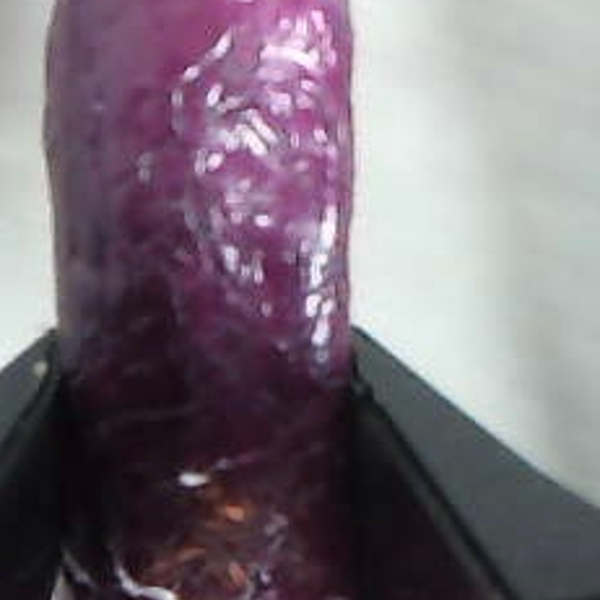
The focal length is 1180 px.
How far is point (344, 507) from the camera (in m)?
0.115
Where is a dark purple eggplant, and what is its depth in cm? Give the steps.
Position in the image: (206, 209)
Edges: (47, 143), (350, 126)
Span in the image = sqrt((350 - 47)**2 + (143 - 126)**2) = 303 px
Actual span ~ 2.9 cm
Distance from the camera = focal length * actual span / span in the image = 1180 * 2.9 / 303 = 11.3 cm
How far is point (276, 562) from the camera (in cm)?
11.0
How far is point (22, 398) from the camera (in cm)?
11.2
